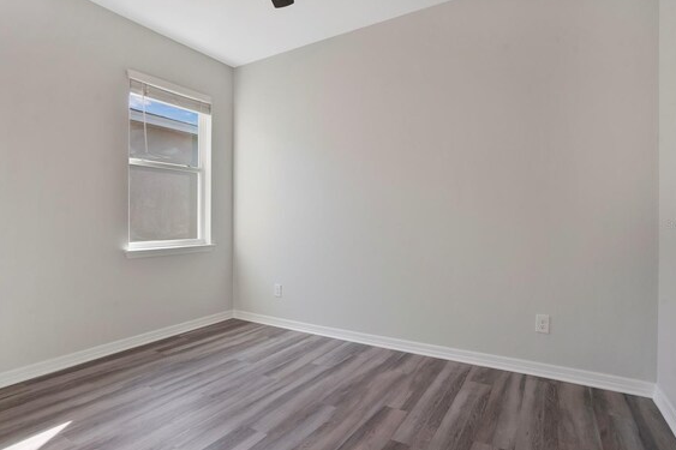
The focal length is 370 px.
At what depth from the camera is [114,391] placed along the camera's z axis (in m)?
2.20

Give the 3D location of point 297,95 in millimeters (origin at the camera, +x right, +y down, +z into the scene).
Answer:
(-394, -1237, 3536)

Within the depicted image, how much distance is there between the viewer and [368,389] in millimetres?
2329

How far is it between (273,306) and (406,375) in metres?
1.61

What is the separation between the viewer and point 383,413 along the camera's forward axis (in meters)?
2.04

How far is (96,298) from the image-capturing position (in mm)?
2755

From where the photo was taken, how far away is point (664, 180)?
2.17 m

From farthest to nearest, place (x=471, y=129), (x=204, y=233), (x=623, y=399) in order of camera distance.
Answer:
(x=204, y=233), (x=471, y=129), (x=623, y=399)

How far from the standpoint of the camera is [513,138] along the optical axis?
2632 millimetres

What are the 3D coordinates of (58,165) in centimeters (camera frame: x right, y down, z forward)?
(-195, -42, 252)

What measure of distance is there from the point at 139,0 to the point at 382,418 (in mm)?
3263

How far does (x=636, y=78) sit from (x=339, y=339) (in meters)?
2.78

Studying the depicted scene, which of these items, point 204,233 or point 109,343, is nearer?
point 109,343

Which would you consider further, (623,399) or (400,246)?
(400,246)

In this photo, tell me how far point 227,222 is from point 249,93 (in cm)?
138

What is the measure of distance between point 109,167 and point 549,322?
133 inches

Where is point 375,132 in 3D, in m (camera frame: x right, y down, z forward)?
(0.31, -0.78, 3.14)

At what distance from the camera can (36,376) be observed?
2.38 metres

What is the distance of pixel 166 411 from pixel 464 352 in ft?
6.68

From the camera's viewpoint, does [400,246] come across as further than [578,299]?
Yes

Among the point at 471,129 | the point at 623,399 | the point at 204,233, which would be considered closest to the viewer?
the point at 623,399

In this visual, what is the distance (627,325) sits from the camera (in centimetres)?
234

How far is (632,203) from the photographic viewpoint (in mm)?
2318
